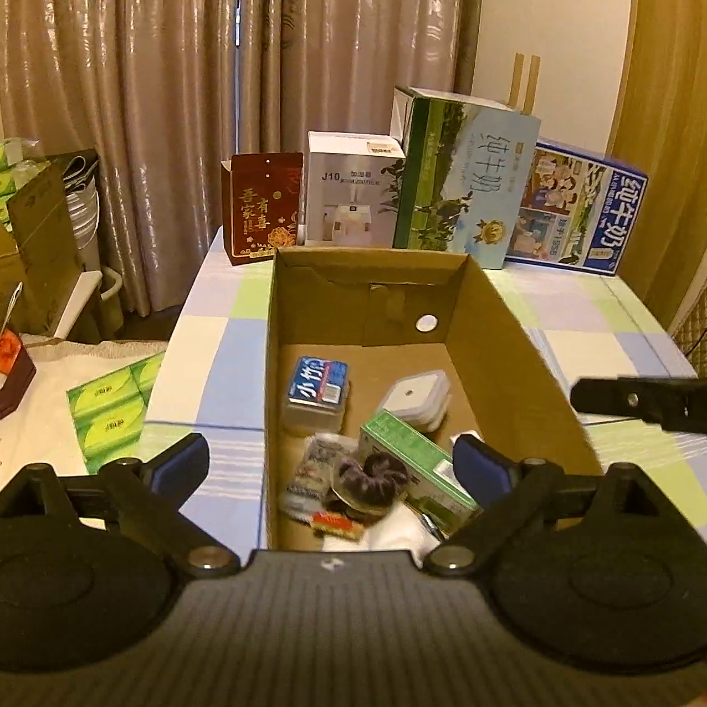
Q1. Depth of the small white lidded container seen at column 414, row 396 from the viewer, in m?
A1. 0.376 metres

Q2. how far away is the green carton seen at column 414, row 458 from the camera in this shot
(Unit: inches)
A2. 12.2 inches

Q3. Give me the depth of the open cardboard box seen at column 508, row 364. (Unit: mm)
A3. 352 millimetres

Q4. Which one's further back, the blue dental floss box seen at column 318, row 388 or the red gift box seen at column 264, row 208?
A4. the red gift box

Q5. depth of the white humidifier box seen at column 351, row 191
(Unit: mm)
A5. 561 millimetres

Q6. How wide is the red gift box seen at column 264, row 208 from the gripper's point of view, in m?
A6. 0.117 metres

